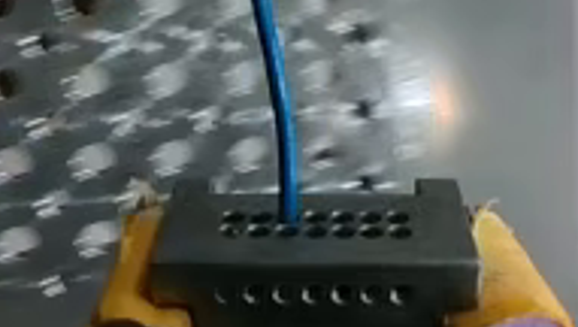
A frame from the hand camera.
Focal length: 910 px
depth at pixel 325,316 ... 13 centimetres.
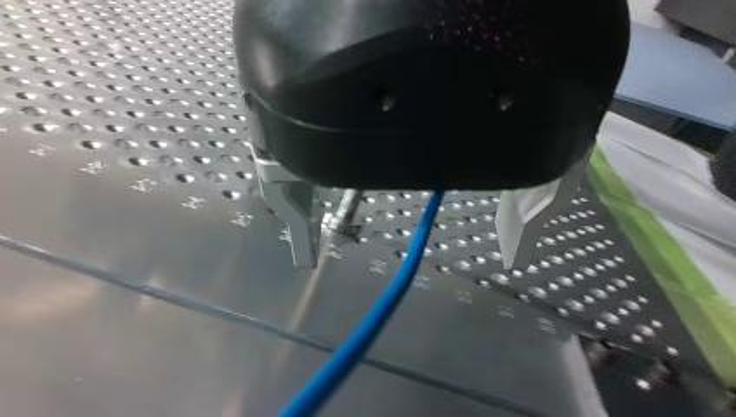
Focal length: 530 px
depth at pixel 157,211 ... 20 centimetres.
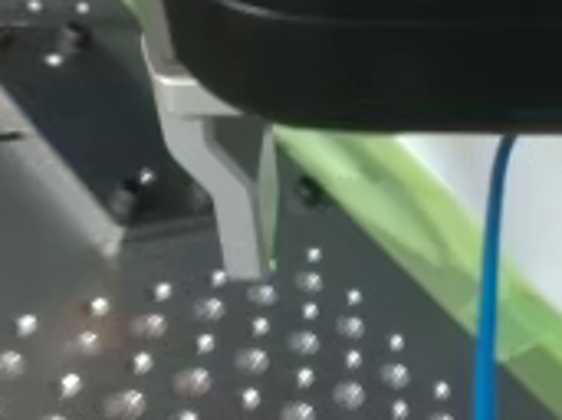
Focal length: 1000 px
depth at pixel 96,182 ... 29 centimetres.
